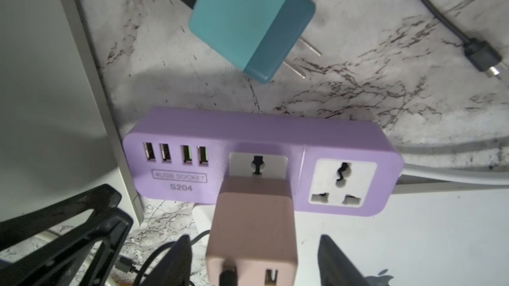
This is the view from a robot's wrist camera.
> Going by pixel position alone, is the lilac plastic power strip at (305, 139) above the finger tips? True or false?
True.
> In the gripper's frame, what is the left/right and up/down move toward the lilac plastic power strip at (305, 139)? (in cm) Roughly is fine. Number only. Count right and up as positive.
(3, 3)
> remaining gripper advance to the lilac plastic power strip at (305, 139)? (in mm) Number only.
42
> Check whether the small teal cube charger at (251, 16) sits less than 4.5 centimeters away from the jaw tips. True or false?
False.
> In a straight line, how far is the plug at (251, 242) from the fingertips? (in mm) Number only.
5
